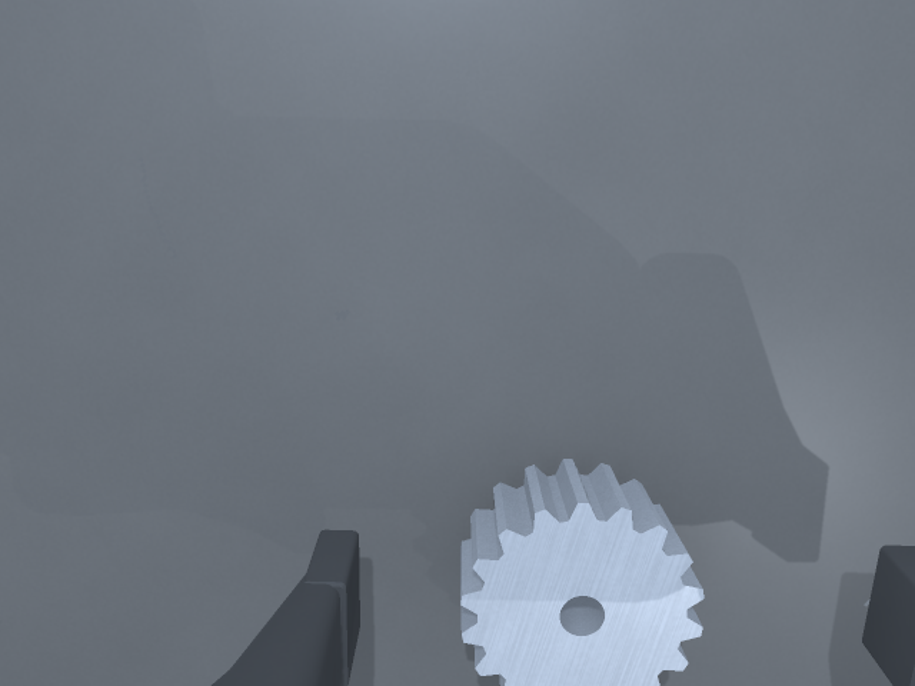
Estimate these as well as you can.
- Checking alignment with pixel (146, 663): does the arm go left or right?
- From the hand's current position, pixel (146, 663) is to the left.
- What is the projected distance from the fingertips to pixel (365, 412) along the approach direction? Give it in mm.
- Depth-wise, along the approach, pixel (365, 412) lies in front of the fingers by 18 millimeters.
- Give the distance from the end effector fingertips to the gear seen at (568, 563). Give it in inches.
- From the fingertips, the distance to the gear seen at (568, 563) comes to 0.4 inches.
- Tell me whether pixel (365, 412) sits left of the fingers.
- yes
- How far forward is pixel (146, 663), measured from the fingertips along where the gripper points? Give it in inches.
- Depth-wise, along the approach, pixel (146, 663) lies in front of the fingers by 0.6 inches.
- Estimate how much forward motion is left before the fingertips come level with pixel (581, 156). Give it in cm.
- The forward offset of pixel (581, 156) from the gripper's fingertips along the gripper's pointing direction is 2.2 centimeters.
